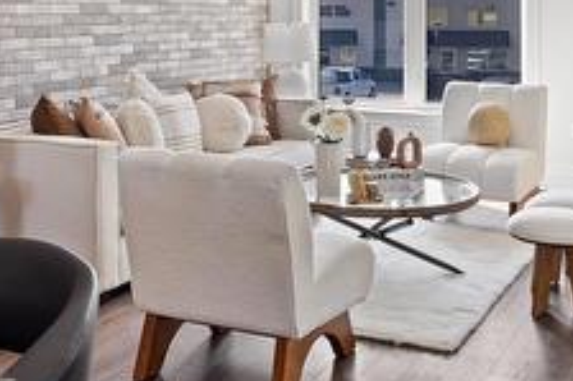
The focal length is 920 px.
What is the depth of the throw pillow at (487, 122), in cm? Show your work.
Endpoints: (489, 102), (489, 147)
True span ~ 28.1 cm
Span in pixels = 147 - 102 = 45 px
Depth = focal length * true span / span in pixels = 920 * 28.1 / 45 = 574.5 cm
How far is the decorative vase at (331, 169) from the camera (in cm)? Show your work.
Endpoints: (330, 141), (327, 198)
True span ~ 27.4 cm
Span in pixels = sqrt((330 - 327)**2 + (198 - 141)**2) = 57 px
Depth = focal length * true span / span in pixels = 920 * 27.4 / 57 = 442.2 cm
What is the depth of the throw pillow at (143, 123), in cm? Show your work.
Endpoints: (119, 104), (166, 147)
True span ~ 32.4 cm
Span in pixels = sqrt((166 - 119)**2 + (147 - 104)**2) = 64 px
Depth = focal length * true span / span in pixels = 920 * 32.4 / 64 = 465.8 cm
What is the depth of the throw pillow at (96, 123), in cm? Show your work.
Endpoints: (76, 103), (124, 144)
True span ~ 30.4 cm
Span in pixels = sqrt((124 - 76)**2 + (144 - 103)**2) = 63 px
Depth = focal length * true span / span in pixels = 920 * 30.4 / 63 = 443.9 cm
